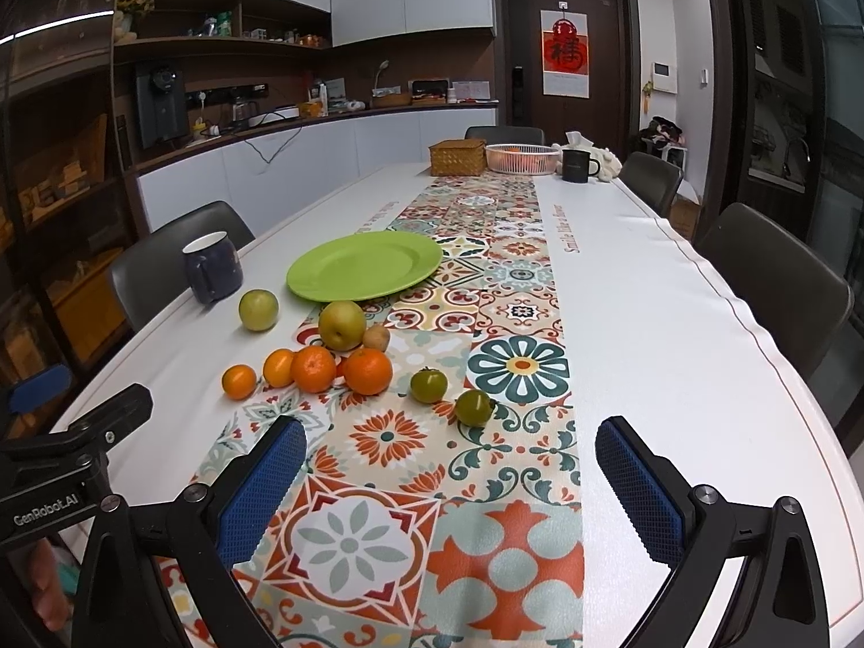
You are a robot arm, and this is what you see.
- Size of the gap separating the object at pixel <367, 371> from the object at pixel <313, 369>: 0.011 m
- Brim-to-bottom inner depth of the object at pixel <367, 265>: 0.015 m
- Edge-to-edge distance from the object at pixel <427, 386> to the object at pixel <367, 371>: 0.019 m
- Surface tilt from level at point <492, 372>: 0°
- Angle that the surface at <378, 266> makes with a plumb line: 89°
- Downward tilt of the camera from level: 35°
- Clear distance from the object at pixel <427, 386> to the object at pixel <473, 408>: 0.018 m
